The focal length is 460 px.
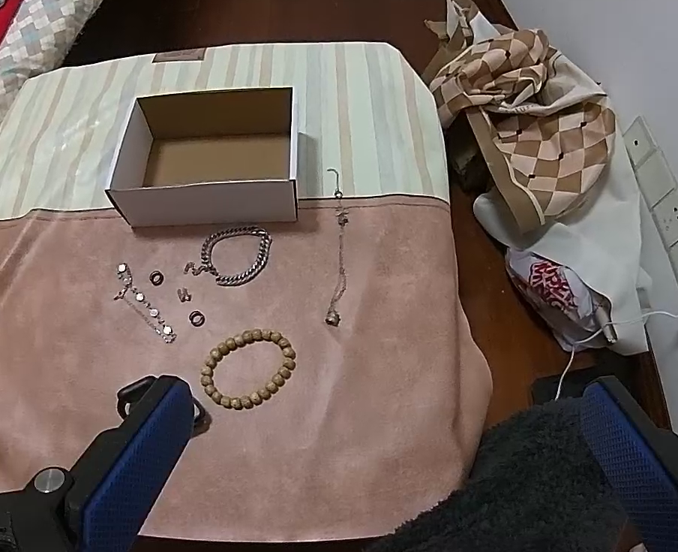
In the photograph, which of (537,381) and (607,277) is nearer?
(607,277)

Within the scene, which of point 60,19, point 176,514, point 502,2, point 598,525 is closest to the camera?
point 598,525

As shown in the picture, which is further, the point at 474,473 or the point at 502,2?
the point at 502,2

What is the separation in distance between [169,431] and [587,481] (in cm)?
30.8

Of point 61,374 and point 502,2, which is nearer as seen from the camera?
point 61,374

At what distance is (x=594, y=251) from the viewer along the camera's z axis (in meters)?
0.727

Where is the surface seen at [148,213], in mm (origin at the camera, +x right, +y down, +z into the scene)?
(-191, -59, 429)

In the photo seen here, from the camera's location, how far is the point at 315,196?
0.470 meters

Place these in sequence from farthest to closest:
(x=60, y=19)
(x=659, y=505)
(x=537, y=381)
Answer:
(x=537, y=381)
(x=60, y=19)
(x=659, y=505)

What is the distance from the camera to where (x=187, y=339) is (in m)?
0.405

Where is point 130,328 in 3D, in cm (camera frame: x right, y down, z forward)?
(-19.9, 5.1, 40.6)

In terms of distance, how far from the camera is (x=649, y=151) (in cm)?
72.1

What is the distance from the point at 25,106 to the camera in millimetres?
519

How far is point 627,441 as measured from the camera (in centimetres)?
7.9

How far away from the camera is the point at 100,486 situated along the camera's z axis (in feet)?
0.231

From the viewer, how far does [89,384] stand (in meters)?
0.381

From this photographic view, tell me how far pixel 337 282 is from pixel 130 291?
20.4 cm

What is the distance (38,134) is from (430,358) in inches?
21.74

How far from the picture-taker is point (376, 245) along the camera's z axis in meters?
0.449

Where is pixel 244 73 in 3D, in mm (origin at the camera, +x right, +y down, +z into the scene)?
(-126, -254, 542)

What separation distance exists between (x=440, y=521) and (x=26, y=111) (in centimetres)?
69.4

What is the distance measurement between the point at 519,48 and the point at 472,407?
0.719 meters

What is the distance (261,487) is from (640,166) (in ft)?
2.837
